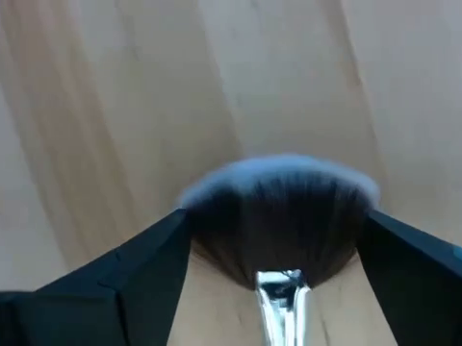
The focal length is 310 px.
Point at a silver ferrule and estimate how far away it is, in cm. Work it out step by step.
Pixel: (282, 289)
Endpoints: (261, 308), (305, 308)
Size in pixels = 305 - 261 = 44 px
Real size ≈ 1.4 cm
Depth = focal length · real size / size in pixels = 310 · 1.4 / 44 = 9.9 cm
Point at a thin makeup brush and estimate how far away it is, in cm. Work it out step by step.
Pixel: (280, 207)
Endpoints: (189, 187), (338, 271)
Size in pixels = √((338 - 189)² + (271 - 187)²) = 171 px
Real size ≈ 5.5 cm
Depth = focal length · real size / size in pixels = 310 · 5.5 / 171 = 10.0 cm
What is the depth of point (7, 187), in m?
0.115
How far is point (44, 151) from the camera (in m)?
0.113
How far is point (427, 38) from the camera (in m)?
0.099
